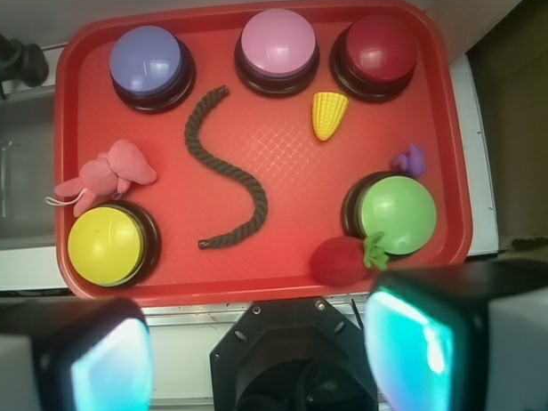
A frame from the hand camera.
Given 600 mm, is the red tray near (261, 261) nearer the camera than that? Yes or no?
Yes.
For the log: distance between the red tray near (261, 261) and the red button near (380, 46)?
The segment joining the red tray near (261, 261) and the red button near (380, 46) has a length of 234 mm.
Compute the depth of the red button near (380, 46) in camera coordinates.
The red button near (380, 46) sits 274 mm from the camera.
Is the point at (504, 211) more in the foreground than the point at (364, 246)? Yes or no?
No.
